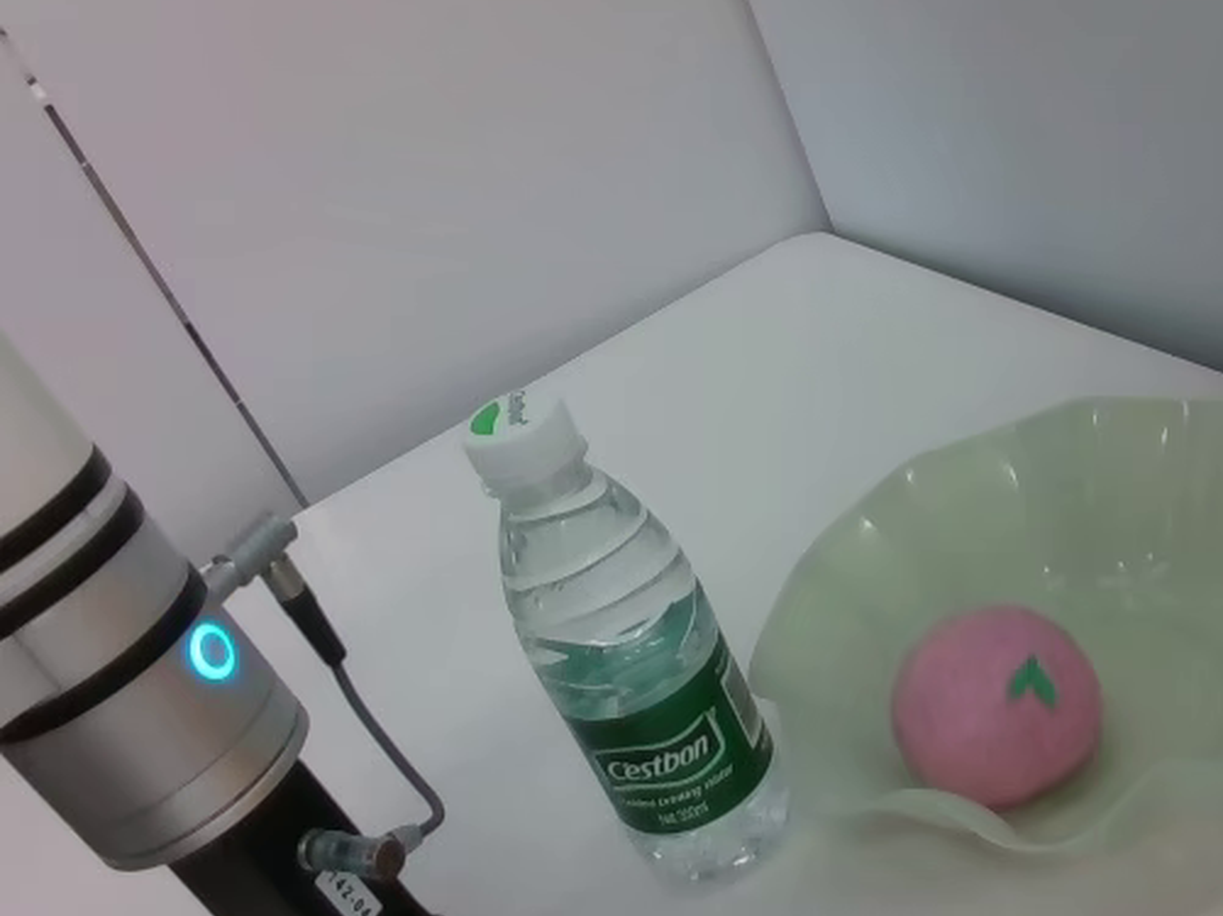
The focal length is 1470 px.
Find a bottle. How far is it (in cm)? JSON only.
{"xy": [623, 672], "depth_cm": 45.1}
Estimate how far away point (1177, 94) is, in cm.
61.3
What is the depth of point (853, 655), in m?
0.52
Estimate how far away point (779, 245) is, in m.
0.95
